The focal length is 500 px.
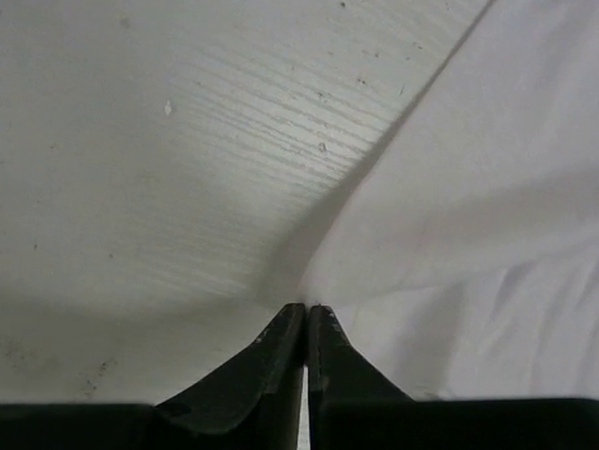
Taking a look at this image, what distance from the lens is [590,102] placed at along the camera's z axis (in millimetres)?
210

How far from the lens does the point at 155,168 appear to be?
0.151 m

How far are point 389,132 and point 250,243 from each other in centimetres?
6.2

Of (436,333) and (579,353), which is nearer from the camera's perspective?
(436,333)

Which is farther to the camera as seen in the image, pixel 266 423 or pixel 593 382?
pixel 593 382

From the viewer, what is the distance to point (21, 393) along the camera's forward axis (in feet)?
0.470

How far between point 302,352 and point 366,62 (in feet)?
0.327

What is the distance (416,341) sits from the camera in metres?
0.190

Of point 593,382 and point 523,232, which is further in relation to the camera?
point 593,382

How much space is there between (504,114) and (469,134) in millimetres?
18

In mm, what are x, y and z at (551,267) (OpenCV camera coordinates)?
(109, 18, 211)

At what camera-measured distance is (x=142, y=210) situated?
0.151 metres

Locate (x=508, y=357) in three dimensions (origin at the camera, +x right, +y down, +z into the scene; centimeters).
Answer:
(9.0, 5.7, 20.7)

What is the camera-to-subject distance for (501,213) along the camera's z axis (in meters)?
0.197

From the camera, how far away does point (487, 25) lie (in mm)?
187

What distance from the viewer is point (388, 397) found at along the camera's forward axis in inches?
3.00

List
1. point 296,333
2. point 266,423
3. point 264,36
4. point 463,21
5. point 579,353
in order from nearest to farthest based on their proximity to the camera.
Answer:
point 266,423
point 296,333
point 264,36
point 463,21
point 579,353

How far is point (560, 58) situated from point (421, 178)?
0.081 metres

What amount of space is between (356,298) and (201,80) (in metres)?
0.088

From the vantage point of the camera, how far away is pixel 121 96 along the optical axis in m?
0.146

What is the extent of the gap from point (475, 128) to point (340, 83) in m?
0.058

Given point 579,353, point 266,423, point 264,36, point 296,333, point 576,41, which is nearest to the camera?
point 266,423

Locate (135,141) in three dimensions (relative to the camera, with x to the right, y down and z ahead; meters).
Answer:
(-0.047, -0.024, 0.149)
